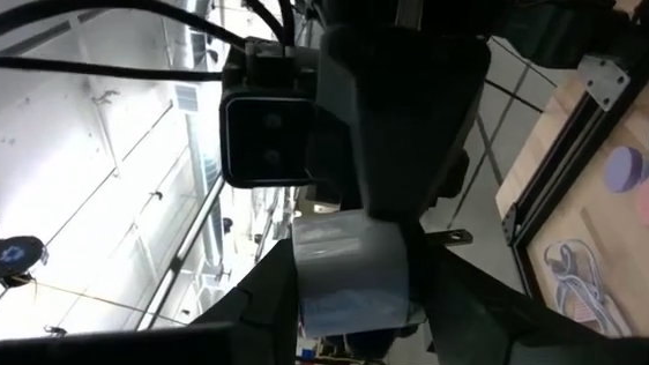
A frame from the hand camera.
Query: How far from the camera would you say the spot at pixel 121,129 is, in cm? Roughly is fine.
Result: I'd say 307 centimeters.
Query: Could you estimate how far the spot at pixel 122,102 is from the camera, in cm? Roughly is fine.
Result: The camera is 301 centimeters from the spot at pixel 122,102.
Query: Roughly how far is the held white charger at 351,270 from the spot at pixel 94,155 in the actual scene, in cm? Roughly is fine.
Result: Roughly 324 centimeters in a straight line.
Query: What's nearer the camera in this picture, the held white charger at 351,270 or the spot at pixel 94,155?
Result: The held white charger at 351,270 sits closer.
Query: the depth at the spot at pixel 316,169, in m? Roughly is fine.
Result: Approximately 0.17 meters.
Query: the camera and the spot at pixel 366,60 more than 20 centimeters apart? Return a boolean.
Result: False
